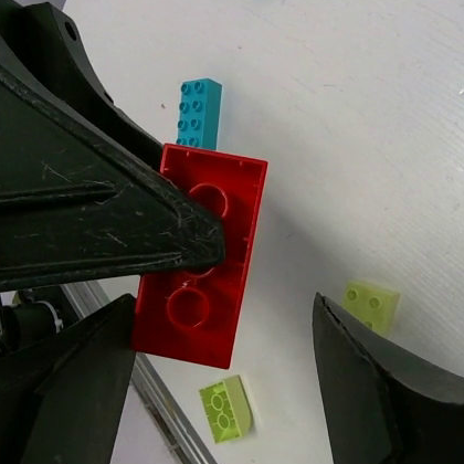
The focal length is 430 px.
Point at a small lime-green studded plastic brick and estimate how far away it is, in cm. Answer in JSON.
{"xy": [228, 411], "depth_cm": 35.7}
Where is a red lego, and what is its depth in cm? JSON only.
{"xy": [186, 319], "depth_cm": 13.2}
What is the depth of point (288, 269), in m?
0.345
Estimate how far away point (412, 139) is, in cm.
28.7
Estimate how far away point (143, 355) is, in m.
0.453
